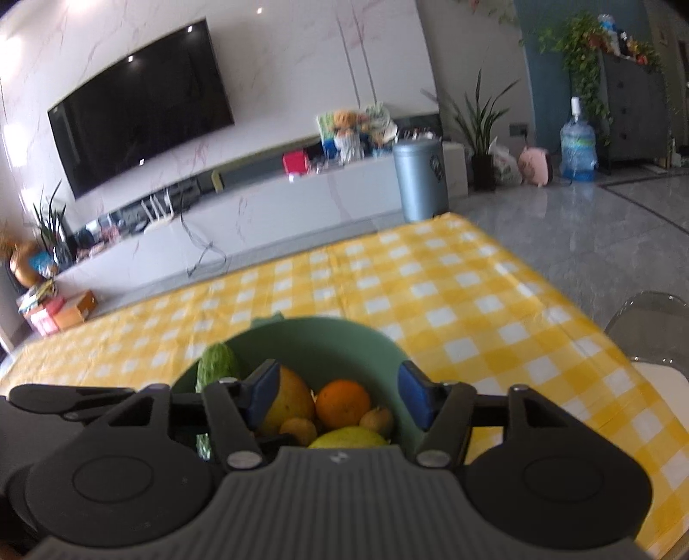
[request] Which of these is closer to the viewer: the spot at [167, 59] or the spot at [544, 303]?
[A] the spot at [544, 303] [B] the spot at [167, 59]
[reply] A
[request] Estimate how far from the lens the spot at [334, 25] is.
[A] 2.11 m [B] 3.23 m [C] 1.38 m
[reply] C
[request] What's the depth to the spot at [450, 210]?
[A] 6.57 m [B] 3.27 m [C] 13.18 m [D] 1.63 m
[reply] D
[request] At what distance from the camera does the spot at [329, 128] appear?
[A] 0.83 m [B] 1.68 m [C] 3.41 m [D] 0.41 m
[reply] B
